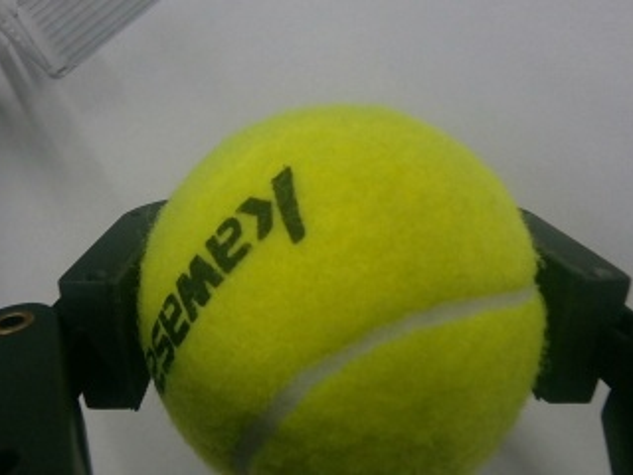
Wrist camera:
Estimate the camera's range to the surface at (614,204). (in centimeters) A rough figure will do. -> Estimated at 15 cm.
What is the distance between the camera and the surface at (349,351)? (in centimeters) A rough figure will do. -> The camera is 5 cm from the surface at (349,351).
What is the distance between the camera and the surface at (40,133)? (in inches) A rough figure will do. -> Roughly 9 in from the viewpoint.
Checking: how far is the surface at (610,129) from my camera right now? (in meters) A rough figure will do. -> 0.16 m, roughly.
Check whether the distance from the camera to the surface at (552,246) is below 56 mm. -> nope
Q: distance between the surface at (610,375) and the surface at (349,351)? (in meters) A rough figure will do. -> Somewhere around 0.05 m.
